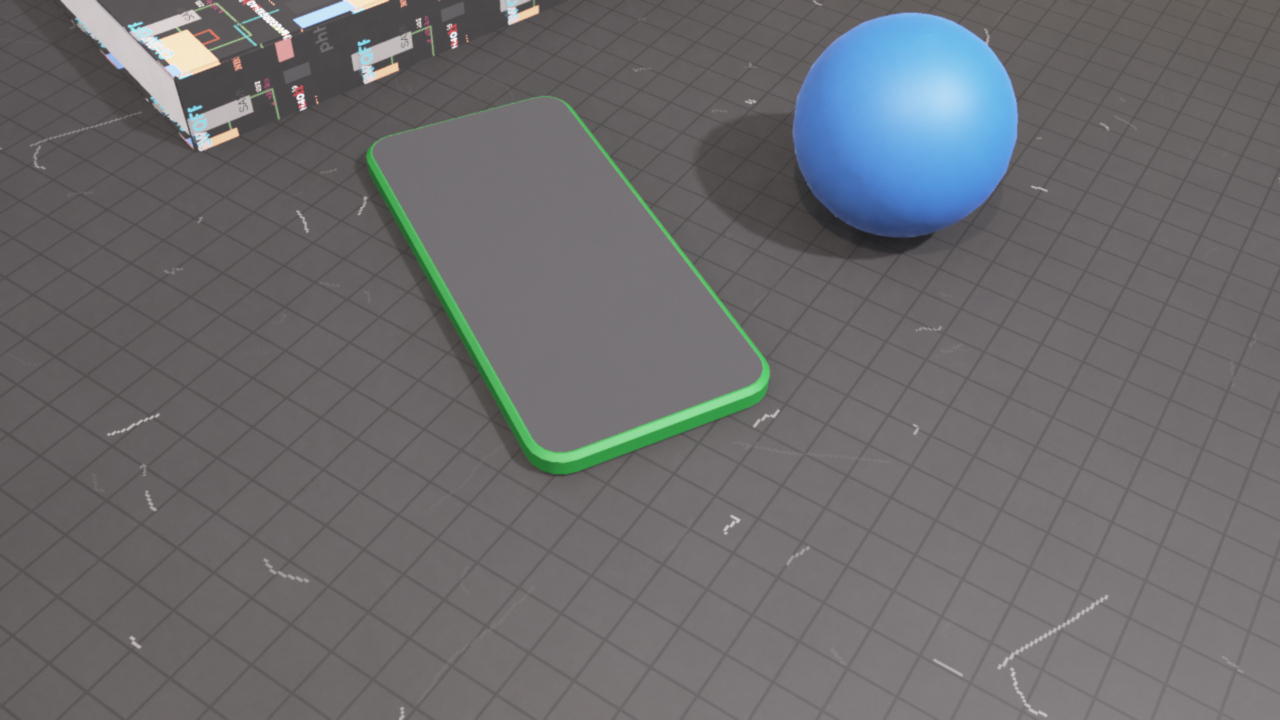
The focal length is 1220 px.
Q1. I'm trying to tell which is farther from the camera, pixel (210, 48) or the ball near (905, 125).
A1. Pixel (210, 48).

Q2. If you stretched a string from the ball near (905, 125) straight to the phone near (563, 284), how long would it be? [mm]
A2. 107 mm.

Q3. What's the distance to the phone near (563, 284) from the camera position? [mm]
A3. 358 mm.

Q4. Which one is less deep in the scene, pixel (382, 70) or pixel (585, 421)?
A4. Pixel (585, 421).

